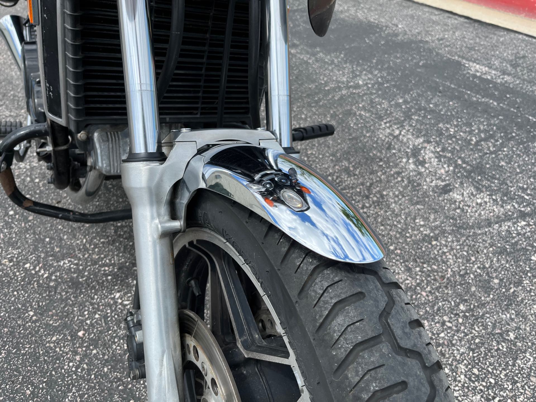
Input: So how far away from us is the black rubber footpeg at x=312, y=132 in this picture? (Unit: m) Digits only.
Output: 1.28
